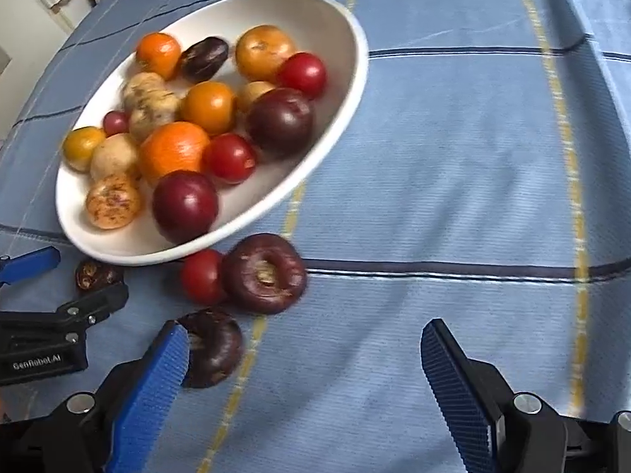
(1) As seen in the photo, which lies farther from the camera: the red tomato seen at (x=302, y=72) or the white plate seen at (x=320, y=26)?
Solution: The white plate is more distant.
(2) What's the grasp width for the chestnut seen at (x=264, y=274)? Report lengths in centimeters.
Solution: About 4.0 cm.
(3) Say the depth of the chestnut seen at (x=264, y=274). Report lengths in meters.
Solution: The chestnut seen at (x=264, y=274) sits about 0.186 m away.
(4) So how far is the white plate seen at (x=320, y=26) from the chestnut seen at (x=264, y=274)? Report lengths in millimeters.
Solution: Just about 193 mm.
